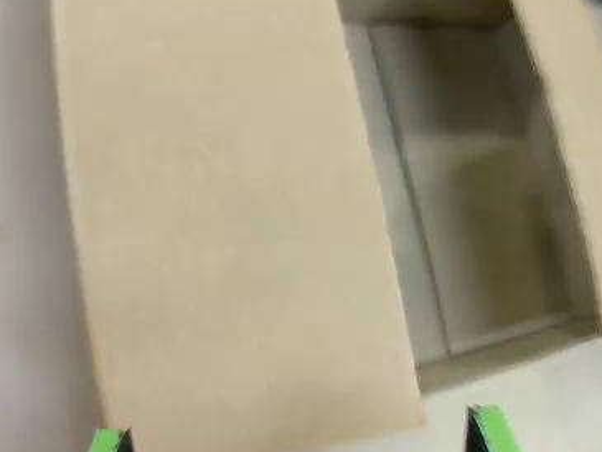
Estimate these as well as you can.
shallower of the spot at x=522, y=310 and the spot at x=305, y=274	The spot at x=305, y=274.
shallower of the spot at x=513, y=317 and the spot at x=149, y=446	The spot at x=149, y=446.
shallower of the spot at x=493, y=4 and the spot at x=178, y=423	The spot at x=178, y=423.
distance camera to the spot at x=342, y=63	239 mm.
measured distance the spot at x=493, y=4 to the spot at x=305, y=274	315 mm.
